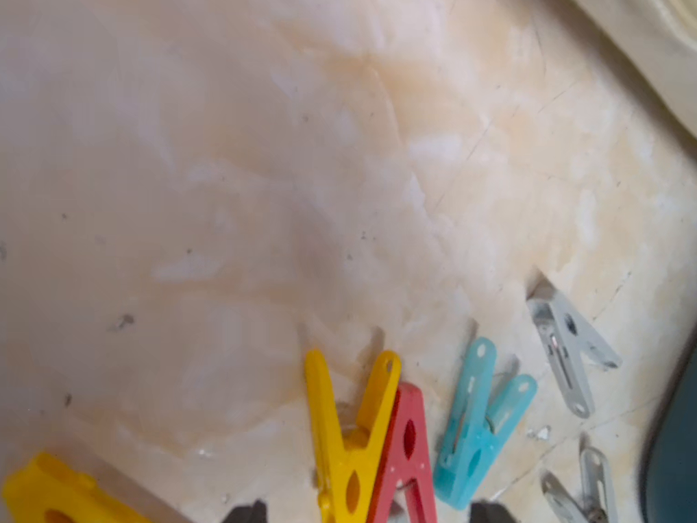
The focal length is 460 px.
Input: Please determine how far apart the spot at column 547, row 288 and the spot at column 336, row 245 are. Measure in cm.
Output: 9.5 cm.
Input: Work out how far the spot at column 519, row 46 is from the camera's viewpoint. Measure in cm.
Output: 19.2 cm.
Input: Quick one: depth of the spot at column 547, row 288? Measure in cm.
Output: 18.8 cm.
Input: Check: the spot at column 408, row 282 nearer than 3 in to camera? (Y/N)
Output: N.
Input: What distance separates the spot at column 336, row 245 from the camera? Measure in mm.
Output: 152 mm.
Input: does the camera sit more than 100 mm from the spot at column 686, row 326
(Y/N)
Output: Y.
